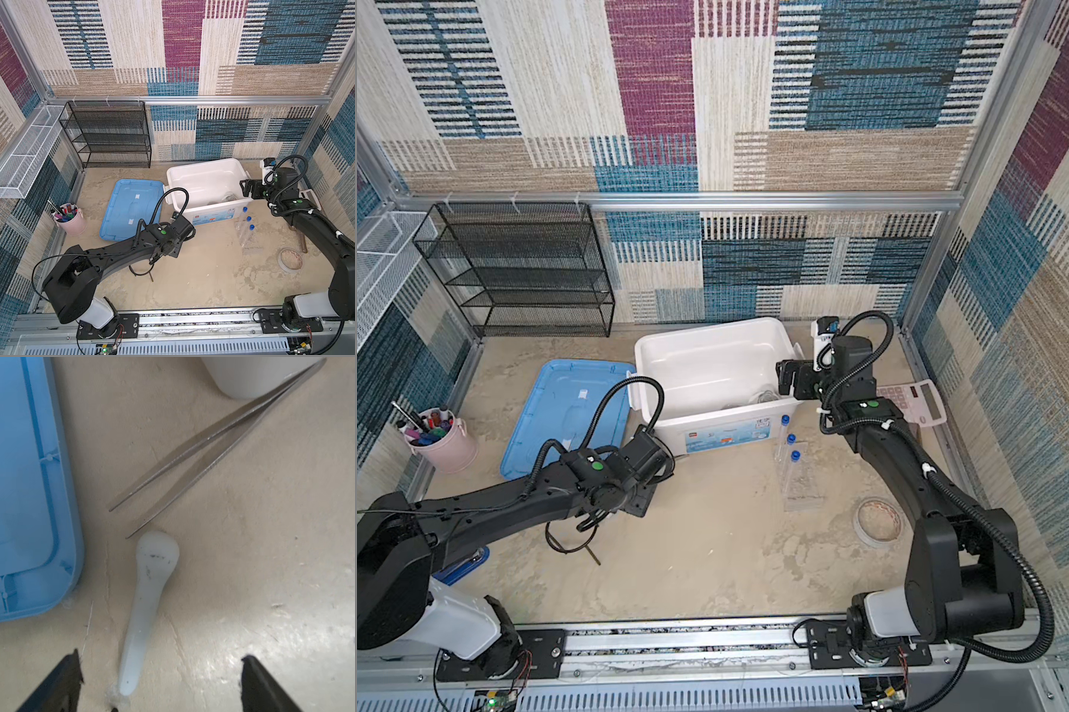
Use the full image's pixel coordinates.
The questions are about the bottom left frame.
Input: Compared with the white pestle located at column 148, row 601, is the spot at column 128, row 696 closer to the camera? Yes or no?
Output: no
Input: If you measured straight from the white pestle located at column 148, row 601 to the spot at column 128, row 696 with a ruler, what would you get? Answer in inches. Digits only.
Output: 2.7
Input: Taking 3 inches as the threshold, is the spot at column 284, row 463 beyond it from the camera? Yes or no?
Output: yes
